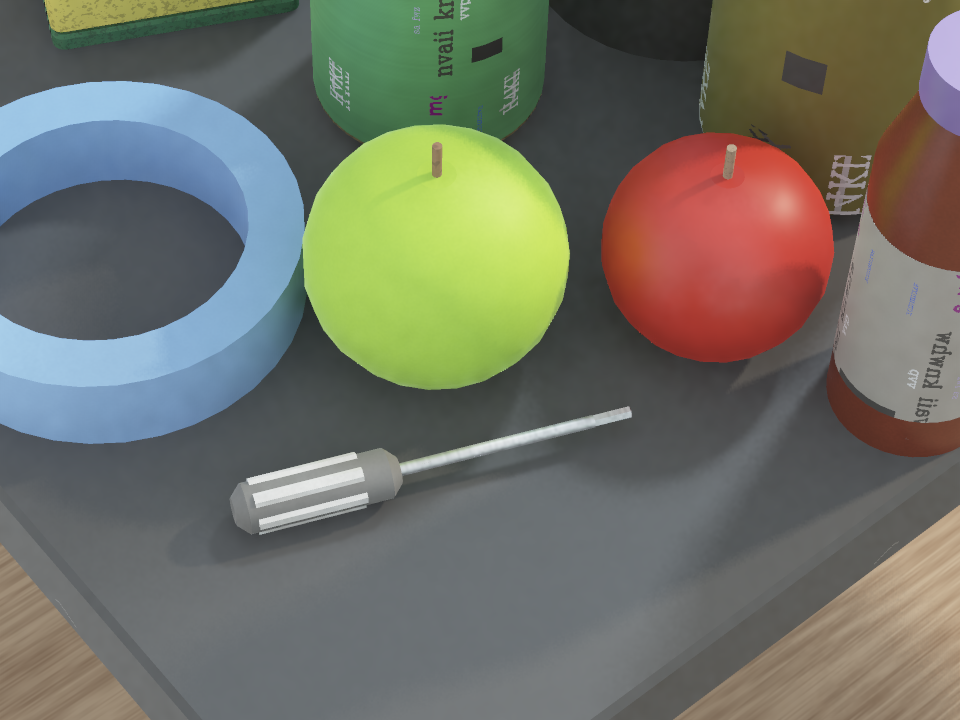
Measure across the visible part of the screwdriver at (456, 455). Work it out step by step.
Actual size ≈ 10.5 cm
Opposite edges: (232, 511), (631, 412)
Size in the image = √((631 − 232)² + (511 − 412)²) = 411 px
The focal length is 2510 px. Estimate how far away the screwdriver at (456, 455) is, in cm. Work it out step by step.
Distance = focal length × actual size / size in the image = 2510 × 10.5 / 411 = 64.1 cm
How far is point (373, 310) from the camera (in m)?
0.613
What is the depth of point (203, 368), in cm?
63.0
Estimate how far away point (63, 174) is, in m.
0.689
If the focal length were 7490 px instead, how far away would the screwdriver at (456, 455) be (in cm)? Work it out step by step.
Distance = focal length × actual size / size in the image = 7490 × 10.5 / 411 = 191.4 cm
